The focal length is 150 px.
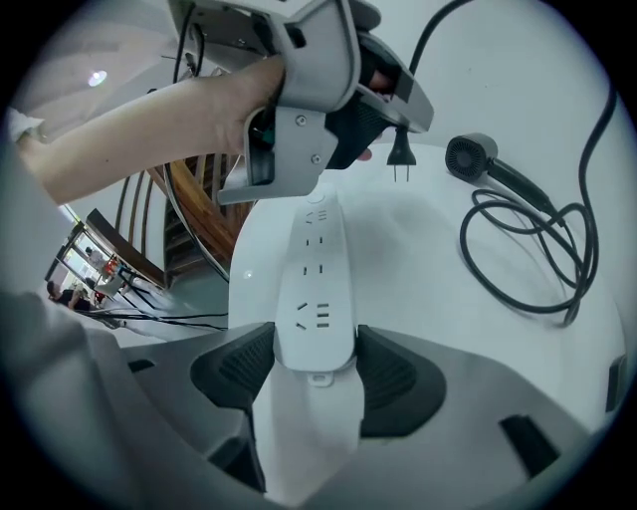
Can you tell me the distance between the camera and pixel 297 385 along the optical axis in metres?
0.090

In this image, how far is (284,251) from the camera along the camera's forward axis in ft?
0.608

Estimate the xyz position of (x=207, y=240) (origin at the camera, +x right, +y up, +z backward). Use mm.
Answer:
(-876, 95, -1020)

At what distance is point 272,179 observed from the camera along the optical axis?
8.2cm

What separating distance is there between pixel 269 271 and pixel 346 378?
133 millimetres

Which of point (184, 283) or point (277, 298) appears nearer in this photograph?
point (277, 298)

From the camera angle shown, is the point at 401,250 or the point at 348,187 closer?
the point at 401,250

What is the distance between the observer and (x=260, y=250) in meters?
0.199

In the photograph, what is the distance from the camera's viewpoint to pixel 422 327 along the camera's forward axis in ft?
0.311

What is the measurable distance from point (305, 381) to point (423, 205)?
0.229 metres

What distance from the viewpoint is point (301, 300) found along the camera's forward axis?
3.98 inches

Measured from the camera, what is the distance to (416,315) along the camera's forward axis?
0.333 ft

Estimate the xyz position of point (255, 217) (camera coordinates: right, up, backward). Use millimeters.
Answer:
(-116, 64, -258)

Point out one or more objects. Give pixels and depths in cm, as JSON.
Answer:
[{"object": "white power strip", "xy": [317, 290], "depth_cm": 10.3}]

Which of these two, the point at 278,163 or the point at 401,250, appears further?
the point at 401,250

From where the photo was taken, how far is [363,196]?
21.3cm

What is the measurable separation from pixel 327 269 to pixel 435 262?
10.5 cm

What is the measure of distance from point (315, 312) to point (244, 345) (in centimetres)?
4.8
